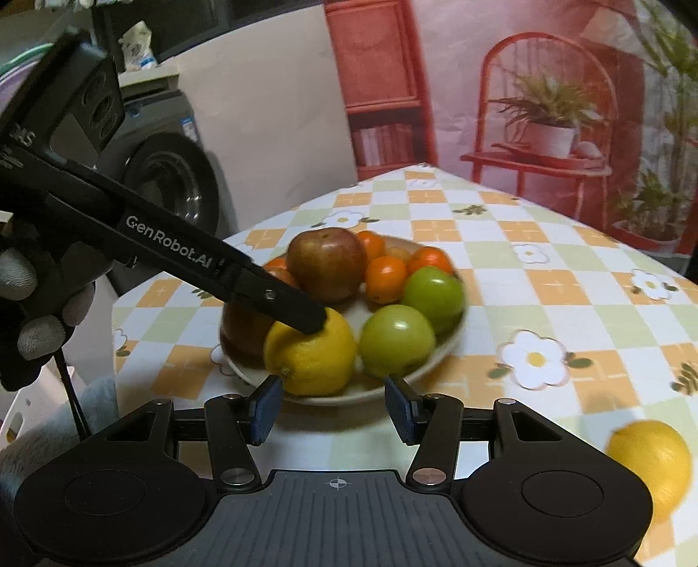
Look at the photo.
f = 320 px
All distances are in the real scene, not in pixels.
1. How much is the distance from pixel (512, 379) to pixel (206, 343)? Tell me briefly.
The straight-line distance between pixel (512, 379) and pixel (206, 343) is 10.0 in.
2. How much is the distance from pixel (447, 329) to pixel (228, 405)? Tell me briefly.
The straight-line distance between pixel (447, 329) and pixel (228, 405) is 6.5 in.
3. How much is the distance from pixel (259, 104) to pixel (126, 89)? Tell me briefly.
The straight-line distance between pixel (259, 104) and pixel (126, 89) is 19.5 in.
